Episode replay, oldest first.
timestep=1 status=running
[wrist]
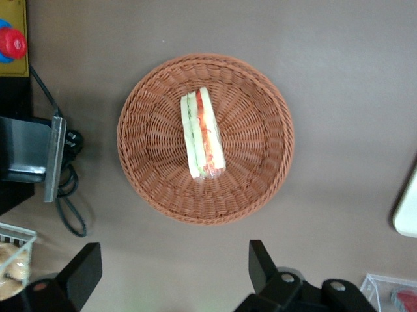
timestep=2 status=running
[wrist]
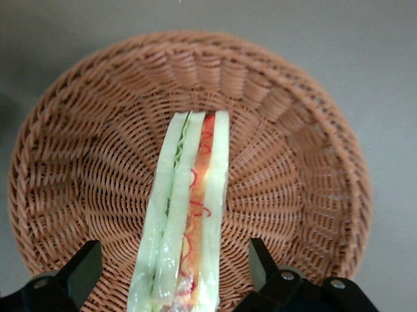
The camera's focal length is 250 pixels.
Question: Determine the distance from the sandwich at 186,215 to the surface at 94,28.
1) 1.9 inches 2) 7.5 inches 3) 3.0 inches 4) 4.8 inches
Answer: 2

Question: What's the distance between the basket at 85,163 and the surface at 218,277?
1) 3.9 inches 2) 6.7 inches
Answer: 2

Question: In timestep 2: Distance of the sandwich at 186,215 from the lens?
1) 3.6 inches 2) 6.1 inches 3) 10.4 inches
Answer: 2

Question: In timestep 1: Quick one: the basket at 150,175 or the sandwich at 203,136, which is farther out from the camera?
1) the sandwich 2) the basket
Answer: 2

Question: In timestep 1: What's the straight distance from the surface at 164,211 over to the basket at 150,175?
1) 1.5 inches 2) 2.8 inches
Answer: 2

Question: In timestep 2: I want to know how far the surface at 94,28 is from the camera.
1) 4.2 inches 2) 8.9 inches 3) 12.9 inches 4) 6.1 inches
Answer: 2

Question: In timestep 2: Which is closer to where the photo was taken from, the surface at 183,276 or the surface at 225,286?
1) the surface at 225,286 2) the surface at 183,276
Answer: 2

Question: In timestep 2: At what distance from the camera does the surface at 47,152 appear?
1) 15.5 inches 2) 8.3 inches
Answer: 2

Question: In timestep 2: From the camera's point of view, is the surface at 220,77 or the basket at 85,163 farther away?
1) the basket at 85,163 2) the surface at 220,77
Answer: 1

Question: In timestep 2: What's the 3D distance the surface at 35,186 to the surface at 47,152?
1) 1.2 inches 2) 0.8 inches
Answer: 1

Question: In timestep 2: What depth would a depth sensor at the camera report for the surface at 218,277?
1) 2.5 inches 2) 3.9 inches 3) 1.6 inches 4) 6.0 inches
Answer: 4

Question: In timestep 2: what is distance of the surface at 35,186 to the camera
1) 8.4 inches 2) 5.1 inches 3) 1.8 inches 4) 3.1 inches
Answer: 1

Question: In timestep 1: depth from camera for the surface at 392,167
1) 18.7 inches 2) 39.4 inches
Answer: 1

